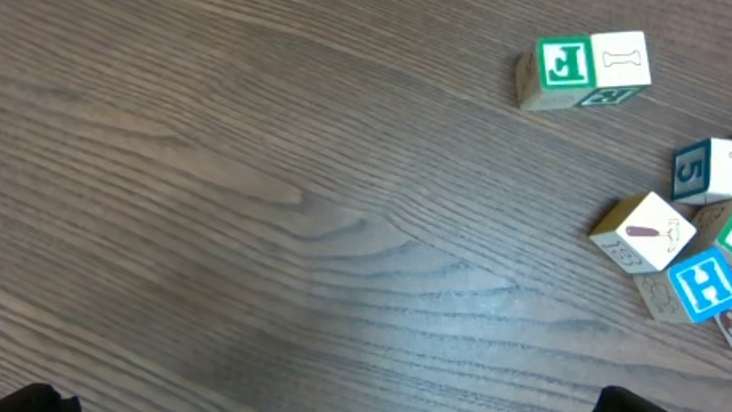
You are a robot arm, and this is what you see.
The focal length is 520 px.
**What's the camera's distance to the spot at pixel x=106, y=315?
Options: 17 centimeters | 45 centimeters | 10 centimeters | 28 centimeters**
28 centimeters

**Range to the spot at pixel x=566, y=291?
Options: 14 centimeters | 30 centimeters | 64 centimeters | 136 centimeters**
30 centimeters

**Out of the spot at pixel x=720, y=67 and the spot at pixel x=518, y=390, which one is the farther away?
Options: the spot at pixel x=518, y=390 | the spot at pixel x=720, y=67**
the spot at pixel x=720, y=67

